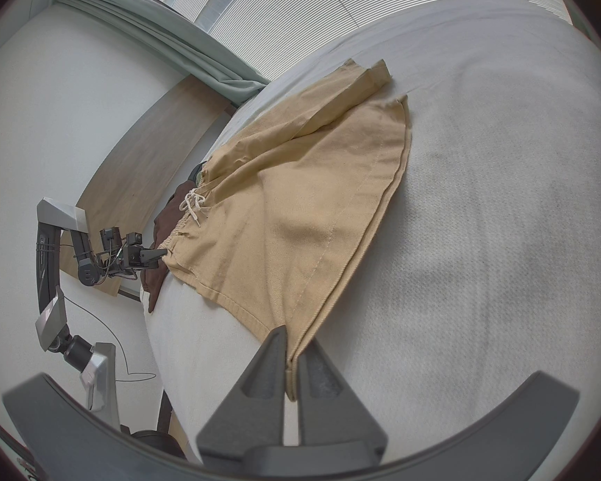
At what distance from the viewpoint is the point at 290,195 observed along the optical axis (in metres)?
0.165

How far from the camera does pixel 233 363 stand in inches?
5.46

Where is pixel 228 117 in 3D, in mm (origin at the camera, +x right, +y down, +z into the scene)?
(-524, -905, 1102)

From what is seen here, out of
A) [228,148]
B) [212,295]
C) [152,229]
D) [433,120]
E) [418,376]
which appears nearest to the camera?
[418,376]

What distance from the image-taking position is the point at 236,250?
20.3cm

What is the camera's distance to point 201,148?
972mm

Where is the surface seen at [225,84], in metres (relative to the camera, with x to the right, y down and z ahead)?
(-0.484, -1.032, 0.885)

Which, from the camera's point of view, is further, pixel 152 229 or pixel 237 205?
pixel 152 229

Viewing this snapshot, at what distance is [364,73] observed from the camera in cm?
14.6

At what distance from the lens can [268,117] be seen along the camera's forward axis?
304 mm

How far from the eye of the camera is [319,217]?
13.2 centimetres

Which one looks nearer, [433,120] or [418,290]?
[418,290]

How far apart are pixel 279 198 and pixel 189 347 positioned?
0.226 meters

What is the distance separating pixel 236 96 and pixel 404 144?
53.77 inches

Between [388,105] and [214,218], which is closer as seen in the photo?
[388,105]

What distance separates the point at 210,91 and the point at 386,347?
5.243 ft

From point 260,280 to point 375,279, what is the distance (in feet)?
0.331

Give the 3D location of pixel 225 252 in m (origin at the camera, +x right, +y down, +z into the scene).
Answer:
(-0.092, 0.015, 0.212)

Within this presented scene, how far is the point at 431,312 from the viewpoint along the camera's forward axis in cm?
7.3

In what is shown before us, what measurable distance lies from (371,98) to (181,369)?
423 mm

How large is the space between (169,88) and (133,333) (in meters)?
1.550

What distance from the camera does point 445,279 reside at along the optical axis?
7.5 centimetres

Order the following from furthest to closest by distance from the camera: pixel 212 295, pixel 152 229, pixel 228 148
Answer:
pixel 152 229, pixel 228 148, pixel 212 295
